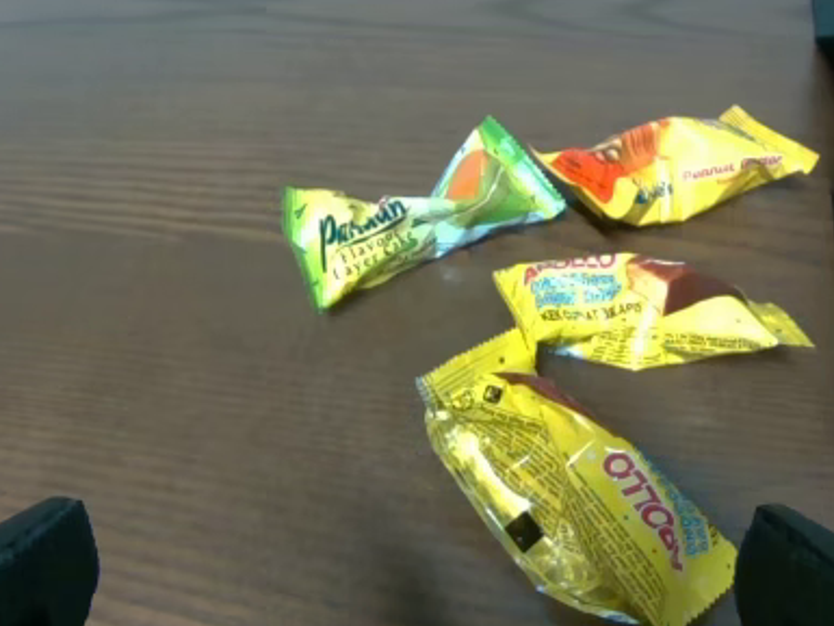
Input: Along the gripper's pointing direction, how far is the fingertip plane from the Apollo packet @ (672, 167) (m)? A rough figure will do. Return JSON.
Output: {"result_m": 0.23}
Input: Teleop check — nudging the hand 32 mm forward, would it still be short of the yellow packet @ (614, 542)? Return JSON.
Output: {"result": true}
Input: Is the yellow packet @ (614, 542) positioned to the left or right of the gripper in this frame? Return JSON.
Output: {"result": "right"}
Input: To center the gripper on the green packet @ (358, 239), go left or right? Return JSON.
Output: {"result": "left"}
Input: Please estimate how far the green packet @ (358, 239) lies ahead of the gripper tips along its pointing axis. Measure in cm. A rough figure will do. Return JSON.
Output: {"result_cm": 20}
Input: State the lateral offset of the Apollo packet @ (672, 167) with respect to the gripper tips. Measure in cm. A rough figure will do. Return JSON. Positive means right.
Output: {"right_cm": 12}
